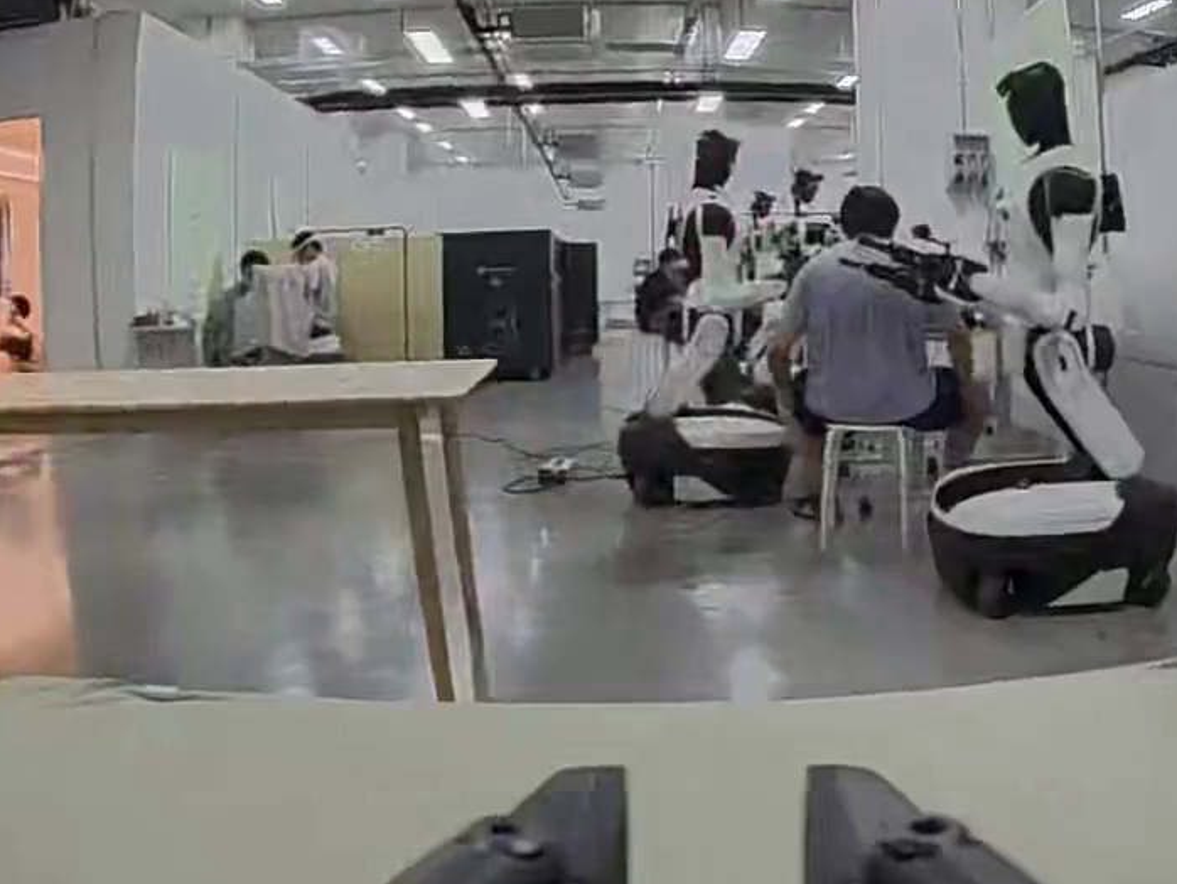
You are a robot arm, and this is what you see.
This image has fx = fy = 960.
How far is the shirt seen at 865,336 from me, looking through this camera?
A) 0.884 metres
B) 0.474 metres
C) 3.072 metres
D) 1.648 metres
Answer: C)
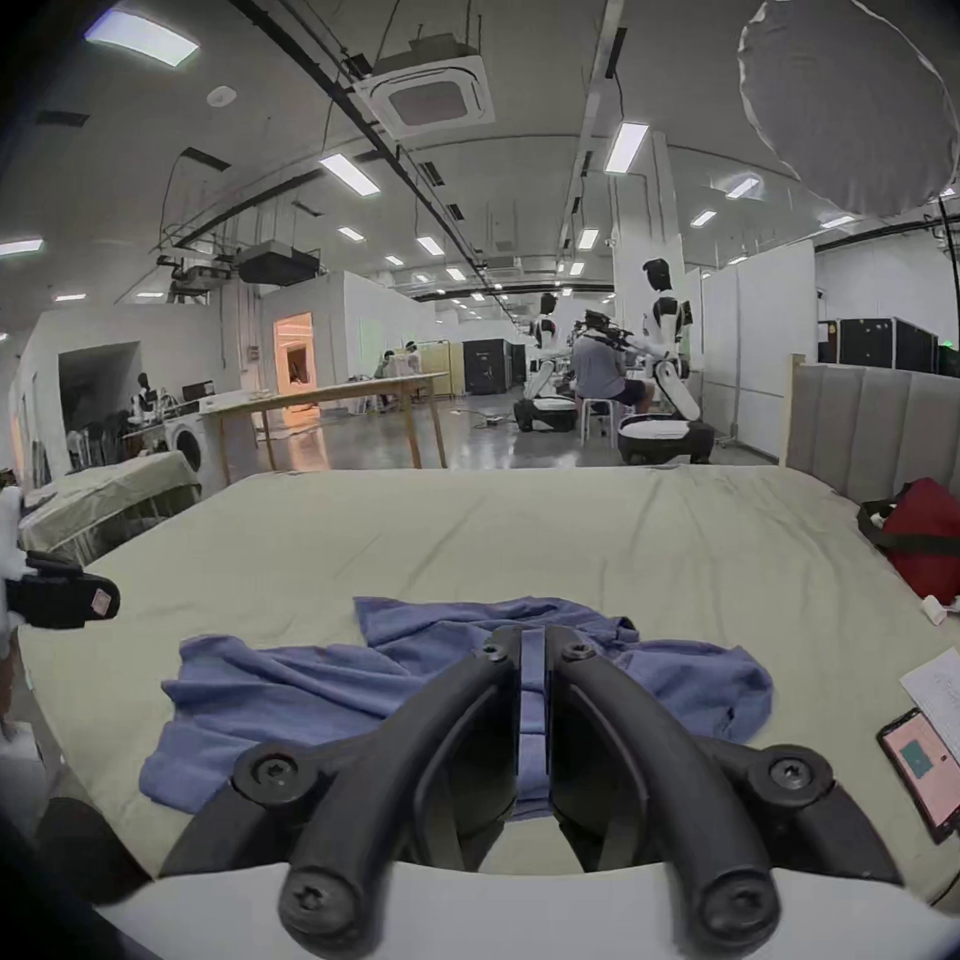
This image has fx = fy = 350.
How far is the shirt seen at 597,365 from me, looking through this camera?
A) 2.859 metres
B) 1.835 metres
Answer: A)
